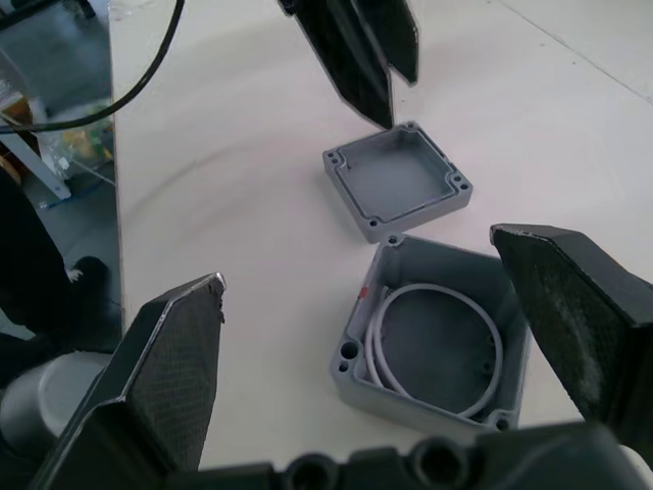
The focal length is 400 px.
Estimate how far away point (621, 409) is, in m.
0.062
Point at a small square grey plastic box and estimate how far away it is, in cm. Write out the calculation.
Pixel: (398, 183)
Opposite edges: (344, 199), (447, 158)
Size in the image = √((447 - 344)² + (199 - 158)²) = 111 px
Actual size ≈ 7.3 cm
Depth = focal length × actual size / size in the image = 400 × 7.3 / 111 = 26.3 cm
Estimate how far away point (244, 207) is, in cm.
25.9
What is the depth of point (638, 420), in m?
0.060
